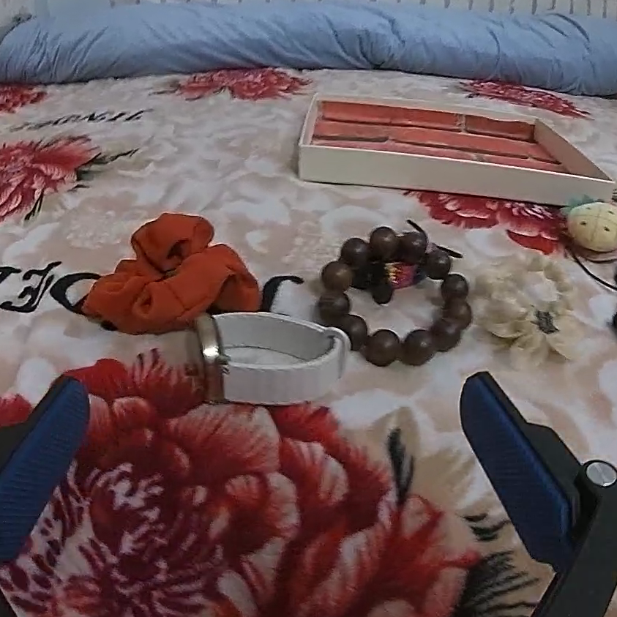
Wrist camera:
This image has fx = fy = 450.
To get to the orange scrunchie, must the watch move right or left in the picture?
Left.
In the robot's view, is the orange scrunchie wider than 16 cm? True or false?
False.
